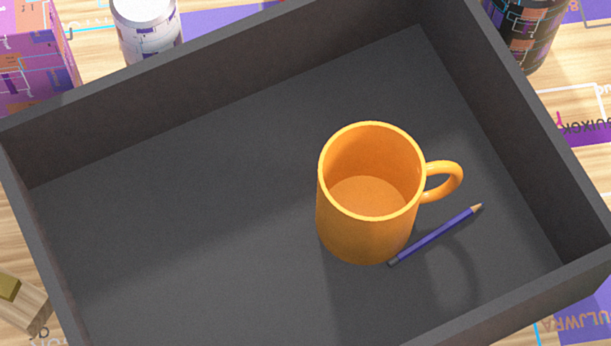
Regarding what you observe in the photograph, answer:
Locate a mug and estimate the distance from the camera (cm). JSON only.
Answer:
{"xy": [373, 187], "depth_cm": 97.9}

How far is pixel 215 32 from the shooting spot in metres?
0.907

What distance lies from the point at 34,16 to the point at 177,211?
215 millimetres

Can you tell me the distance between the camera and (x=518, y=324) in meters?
0.910

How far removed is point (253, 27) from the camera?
35.88 inches

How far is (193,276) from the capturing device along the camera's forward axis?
0.951 meters

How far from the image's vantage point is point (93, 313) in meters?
0.938

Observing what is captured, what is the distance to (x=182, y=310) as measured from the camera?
0.940 meters

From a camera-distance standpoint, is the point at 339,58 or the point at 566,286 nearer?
the point at 566,286

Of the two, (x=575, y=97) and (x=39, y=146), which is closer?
(x=39, y=146)

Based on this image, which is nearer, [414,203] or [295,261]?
[414,203]

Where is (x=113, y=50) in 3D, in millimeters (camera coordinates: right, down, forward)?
(-174, -111, 1035)

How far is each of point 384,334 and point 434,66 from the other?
251 millimetres

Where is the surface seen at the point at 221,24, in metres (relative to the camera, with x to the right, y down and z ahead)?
(-0.077, -0.136, 1.047)

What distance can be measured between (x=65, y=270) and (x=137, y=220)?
0.238ft

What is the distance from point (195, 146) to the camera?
996 mm

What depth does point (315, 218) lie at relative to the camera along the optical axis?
0.972 meters

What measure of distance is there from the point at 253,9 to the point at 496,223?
0.977 feet
